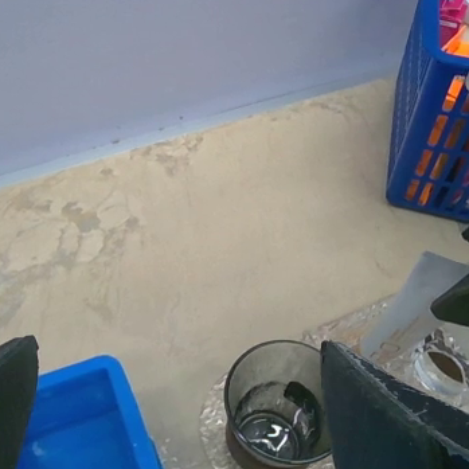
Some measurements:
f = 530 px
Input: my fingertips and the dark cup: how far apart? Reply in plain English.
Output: roughly 10.2 inches
